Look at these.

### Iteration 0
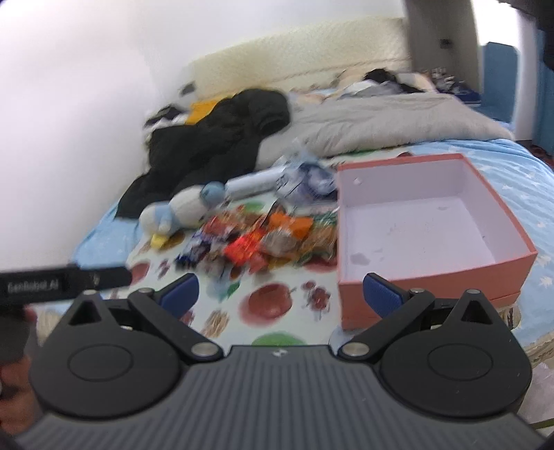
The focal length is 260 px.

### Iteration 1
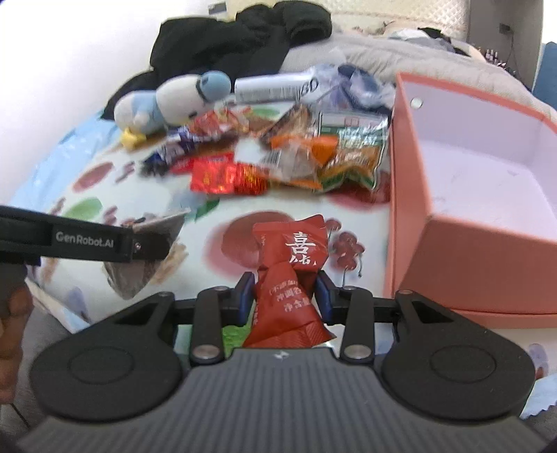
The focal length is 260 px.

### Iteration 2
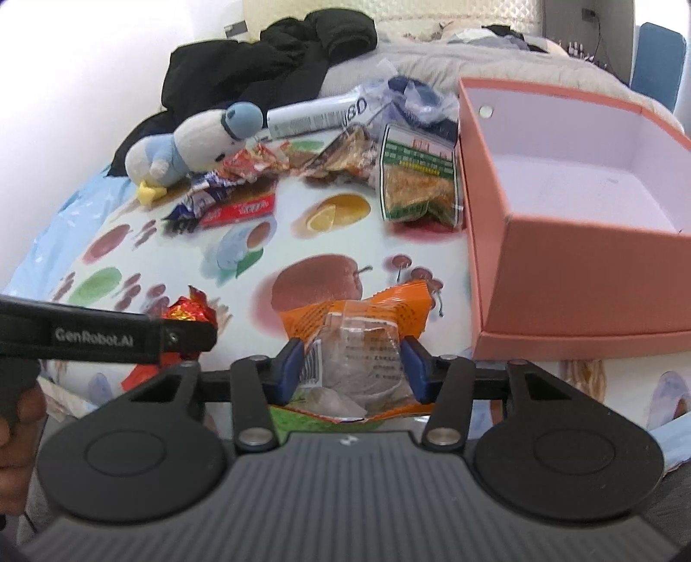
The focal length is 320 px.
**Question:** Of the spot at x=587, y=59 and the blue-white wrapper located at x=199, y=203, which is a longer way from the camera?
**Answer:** The spot at x=587, y=59

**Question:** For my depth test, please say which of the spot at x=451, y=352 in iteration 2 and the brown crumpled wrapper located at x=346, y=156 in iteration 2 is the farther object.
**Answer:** The brown crumpled wrapper located at x=346, y=156 in iteration 2

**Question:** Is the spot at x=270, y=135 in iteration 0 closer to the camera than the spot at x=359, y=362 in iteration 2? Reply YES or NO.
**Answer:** NO

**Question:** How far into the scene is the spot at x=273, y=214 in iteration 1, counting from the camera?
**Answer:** 0.294 m

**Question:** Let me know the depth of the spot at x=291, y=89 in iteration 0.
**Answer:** 1.824 m

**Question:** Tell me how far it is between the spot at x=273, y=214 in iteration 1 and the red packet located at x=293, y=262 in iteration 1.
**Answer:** 0.164 m

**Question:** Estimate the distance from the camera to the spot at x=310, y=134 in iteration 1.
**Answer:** 0.361 m

